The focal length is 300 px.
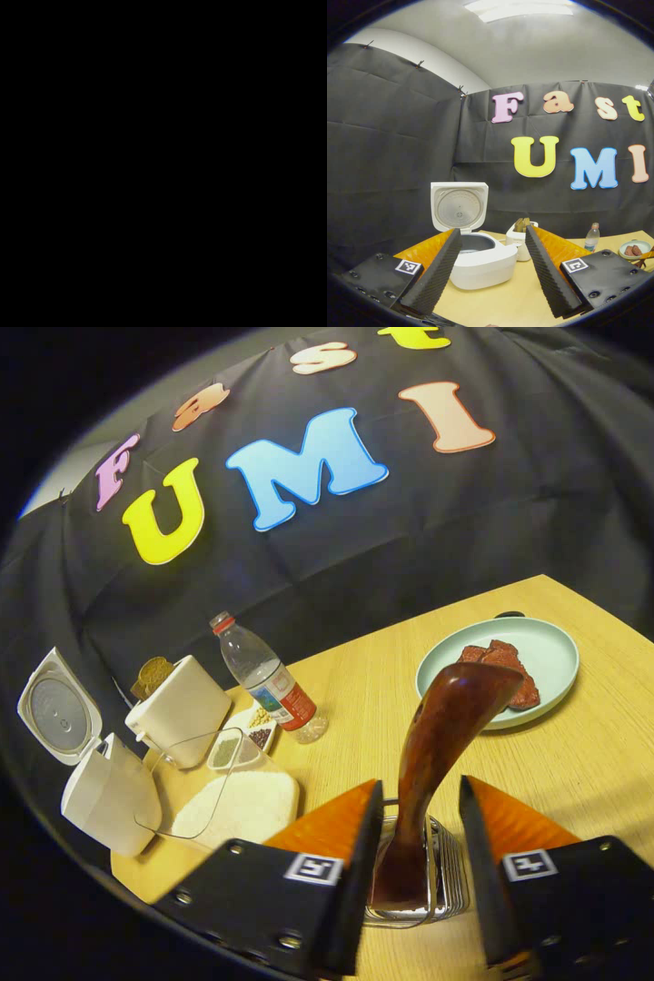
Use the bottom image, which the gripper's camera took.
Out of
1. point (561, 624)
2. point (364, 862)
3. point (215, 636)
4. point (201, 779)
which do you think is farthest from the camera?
point (215, 636)

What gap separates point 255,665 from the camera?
1.234 feet

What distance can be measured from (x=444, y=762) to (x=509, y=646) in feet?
0.957

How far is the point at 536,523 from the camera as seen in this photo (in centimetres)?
50.7

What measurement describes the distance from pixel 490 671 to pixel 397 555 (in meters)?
0.662

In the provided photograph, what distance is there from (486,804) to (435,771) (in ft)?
0.117

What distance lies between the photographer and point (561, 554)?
516 mm

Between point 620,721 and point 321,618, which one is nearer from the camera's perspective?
point 620,721

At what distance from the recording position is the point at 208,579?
2.655 feet

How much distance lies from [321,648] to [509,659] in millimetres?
604

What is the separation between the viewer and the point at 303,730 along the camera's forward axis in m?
0.408

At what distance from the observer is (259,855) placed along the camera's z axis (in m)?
0.071

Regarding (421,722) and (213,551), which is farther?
(213,551)

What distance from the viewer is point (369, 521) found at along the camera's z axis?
0.641 m

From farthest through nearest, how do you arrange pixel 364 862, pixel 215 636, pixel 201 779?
pixel 215 636
pixel 201 779
pixel 364 862

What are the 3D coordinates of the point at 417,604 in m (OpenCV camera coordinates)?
(0.231, -0.147, 0.713)

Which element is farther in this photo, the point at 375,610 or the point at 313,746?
the point at 375,610

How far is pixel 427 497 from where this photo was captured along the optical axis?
0.571 meters

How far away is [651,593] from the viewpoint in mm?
343

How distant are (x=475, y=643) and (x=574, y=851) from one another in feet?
1.226

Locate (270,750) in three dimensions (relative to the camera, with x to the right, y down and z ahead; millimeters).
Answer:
(-102, 175, 450)

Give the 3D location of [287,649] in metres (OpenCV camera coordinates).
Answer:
(-0.124, -0.014, 0.876)

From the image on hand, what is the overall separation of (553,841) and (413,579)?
2.318ft
